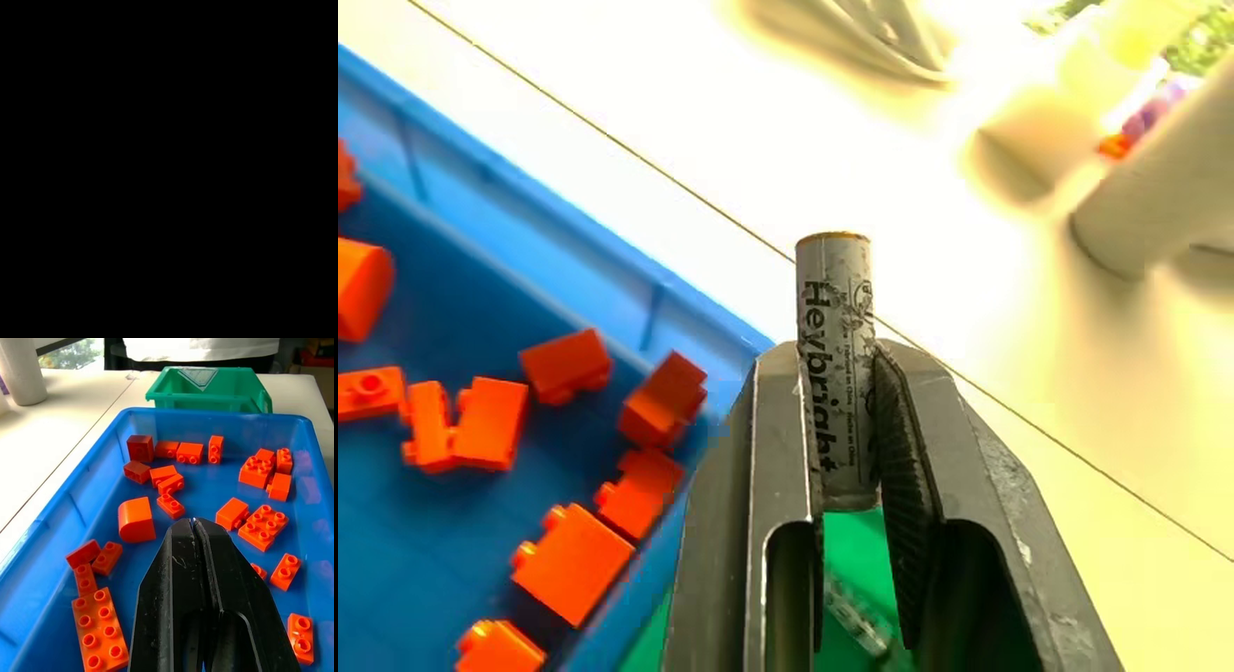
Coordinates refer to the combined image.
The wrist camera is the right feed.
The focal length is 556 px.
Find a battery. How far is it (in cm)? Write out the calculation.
Location: (837, 378)
Opposite edges: (835, 232), (840, 509)
Apparent size = sqrt((840 - 835)^2 + (509 - 232)^2) = 277 px
Actual size: about 4.5 cm
Depth = focal length * actual size / apparent size = 556 * 4.5 / 277 = 9.0 cm
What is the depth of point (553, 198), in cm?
20.3
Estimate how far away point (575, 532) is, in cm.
18.7
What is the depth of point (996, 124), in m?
0.41
